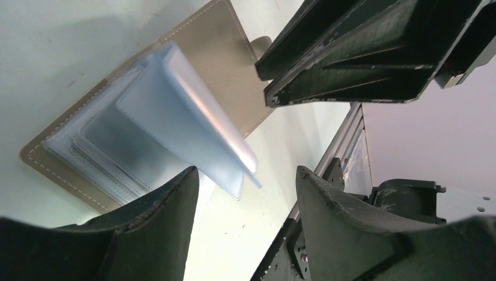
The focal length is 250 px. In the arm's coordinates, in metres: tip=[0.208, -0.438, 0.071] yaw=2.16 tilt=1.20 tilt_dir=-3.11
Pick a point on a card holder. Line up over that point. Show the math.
Card holder: at (145, 144)
Spot straight below the gripper: (179, 167)
Gap right in the picture ≈ -0.036 m
Gap up in the picture ≈ 0.017 m
Picture right, in the arm's axes = (cos(yaw), sin(yaw)) = (cos(2.16), sin(2.16)) = (-0.556, 0.831)
Picture up, in the arm's axes = (-sin(yaw), cos(yaw)) = (-0.831, -0.556)
Move = gap right × picture right + gap up × picture up = -0.036 × (-0.556, 0.831) + 0.017 × (-0.831, -0.556) = (0.006, -0.039) m
Target = tip + move = (0.208, -0.438) + (0.006, -0.039) = (0.214, -0.477) m
Length of the move = √(0.006² + (-0.039)²) = 0.039 m
Lined up before the move (within 0.02 m)? 0.039 ≥ 0.02, so no
